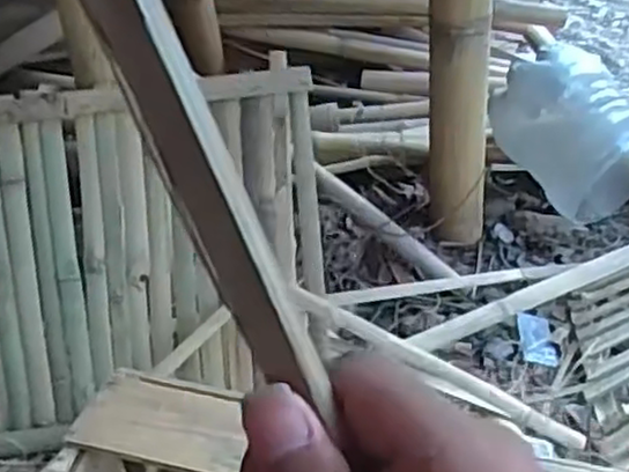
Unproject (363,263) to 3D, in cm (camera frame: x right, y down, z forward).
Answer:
(8.7, 4.7, 142.1)

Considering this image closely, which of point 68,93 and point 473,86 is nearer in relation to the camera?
point 68,93

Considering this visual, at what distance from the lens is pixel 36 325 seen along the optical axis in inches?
44.67

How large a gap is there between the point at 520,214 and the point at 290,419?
1.379 metres

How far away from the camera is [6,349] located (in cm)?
113.1

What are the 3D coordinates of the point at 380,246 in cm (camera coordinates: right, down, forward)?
(11.9, 1.9, 144.3)

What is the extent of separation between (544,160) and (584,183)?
0.322ft

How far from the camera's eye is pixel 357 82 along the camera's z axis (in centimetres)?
189.3

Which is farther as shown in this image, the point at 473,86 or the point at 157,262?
the point at 473,86

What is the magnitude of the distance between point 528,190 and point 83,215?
0.867 meters

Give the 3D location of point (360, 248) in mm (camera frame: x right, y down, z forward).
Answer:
(81, 21, 1428)

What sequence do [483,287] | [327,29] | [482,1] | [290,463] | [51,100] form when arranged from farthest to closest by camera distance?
1. [327,29]
2. [483,287]
3. [482,1]
4. [51,100]
5. [290,463]

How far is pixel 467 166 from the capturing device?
137.6 cm

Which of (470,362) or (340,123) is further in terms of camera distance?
(340,123)

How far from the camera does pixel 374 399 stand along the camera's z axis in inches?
8.29

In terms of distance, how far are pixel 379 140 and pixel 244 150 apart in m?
0.447

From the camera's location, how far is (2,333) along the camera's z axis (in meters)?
1.129

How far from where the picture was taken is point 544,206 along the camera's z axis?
4.984 ft

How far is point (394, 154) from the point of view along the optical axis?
151.1cm

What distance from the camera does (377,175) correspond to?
5.004 ft

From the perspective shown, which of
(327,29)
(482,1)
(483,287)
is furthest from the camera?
(327,29)

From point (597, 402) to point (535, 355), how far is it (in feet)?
0.516

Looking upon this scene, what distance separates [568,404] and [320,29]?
1.022m
